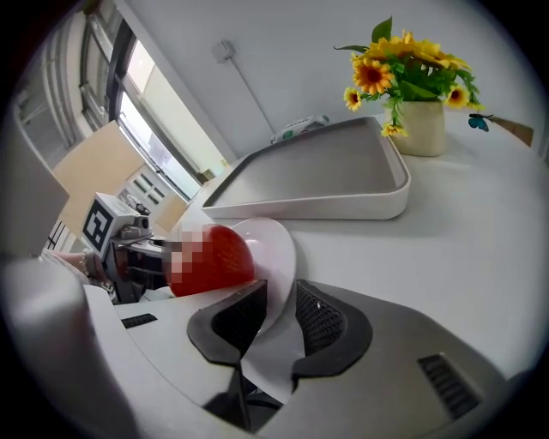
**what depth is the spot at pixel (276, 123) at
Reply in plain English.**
Approximately 52.7 centimeters.

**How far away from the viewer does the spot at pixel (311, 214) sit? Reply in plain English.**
Roughly 13.9 centimeters.

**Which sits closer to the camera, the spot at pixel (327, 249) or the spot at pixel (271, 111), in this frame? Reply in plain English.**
Closer: the spot at pixel (327, 249)

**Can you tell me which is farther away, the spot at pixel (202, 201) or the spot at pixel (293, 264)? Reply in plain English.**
The more distant is the spot at pixel (202, 201).

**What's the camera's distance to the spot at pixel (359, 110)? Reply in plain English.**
Maybe 36.8 centimeters.

